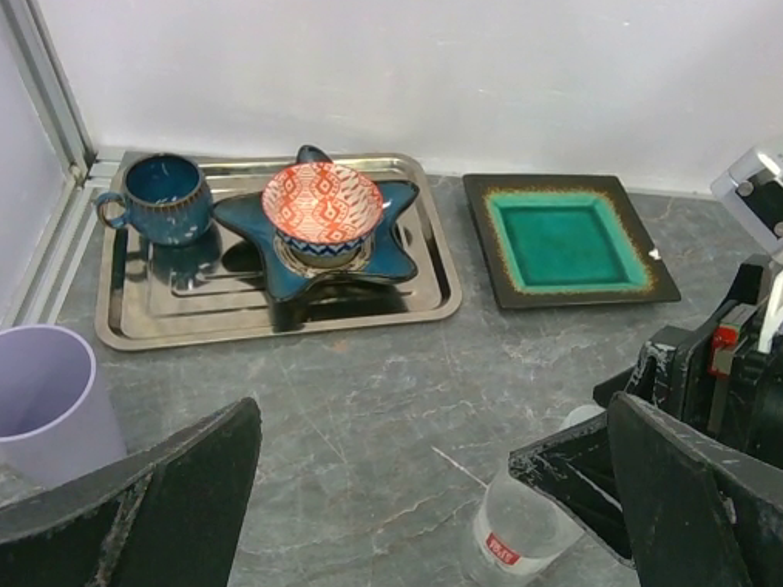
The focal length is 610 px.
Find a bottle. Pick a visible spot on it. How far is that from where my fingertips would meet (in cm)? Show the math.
Where the fingertips would meet: at (434, 413), depth ≈ 14.9 cm
Bottle: at (519, 532), depth ≈ 36.9 cm
Forward = object depth - fingertip depth = 36.9 - 14.9 = 22.0 cm
Right of the fingertips ≈ 4.9 cm
Down from the fingertips ≈ 10.1 cm
Total distance = sqrt(forward^2 + right^2 + down^2) = sqrt(22.0^2 + 4.9^2 + 10.1^2) = 24.7 cm
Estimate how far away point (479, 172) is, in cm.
77.7
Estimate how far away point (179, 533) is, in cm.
10.4
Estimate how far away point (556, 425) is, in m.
0.564
